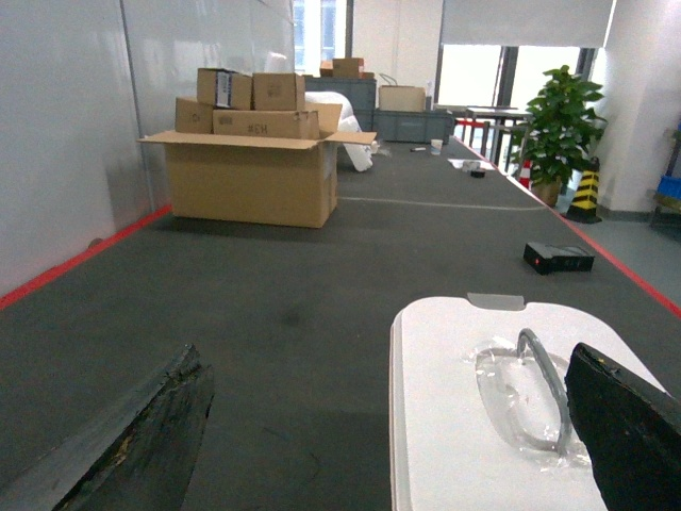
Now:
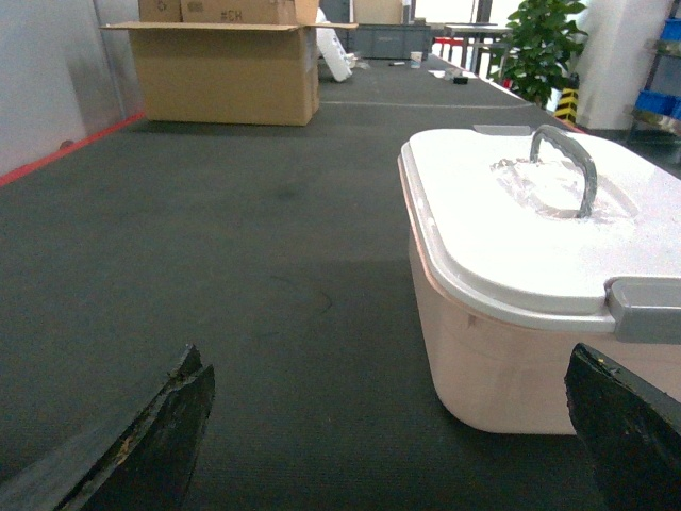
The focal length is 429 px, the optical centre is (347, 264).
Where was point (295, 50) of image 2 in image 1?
[314, 161]
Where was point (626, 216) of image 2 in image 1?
hidden
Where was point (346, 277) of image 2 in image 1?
[337, 434]
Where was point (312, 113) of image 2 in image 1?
[328, 213]
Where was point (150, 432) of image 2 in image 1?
on the gripper
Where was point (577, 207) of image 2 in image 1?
[555, 438]
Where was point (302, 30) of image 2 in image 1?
[322, 144]
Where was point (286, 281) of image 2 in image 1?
[278, 436]
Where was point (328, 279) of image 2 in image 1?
[319, 436]
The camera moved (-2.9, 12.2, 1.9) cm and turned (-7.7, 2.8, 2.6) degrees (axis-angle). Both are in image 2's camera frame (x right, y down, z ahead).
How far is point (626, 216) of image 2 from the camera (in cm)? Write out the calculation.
Match in image 1: hidden, so can't triangulate
Estimated depth ≈ 30.7 cm
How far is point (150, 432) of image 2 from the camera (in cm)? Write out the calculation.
Match in image 1: it moves with the camera, so can't triangulate
Estimated depth ≈ 7.4 cm
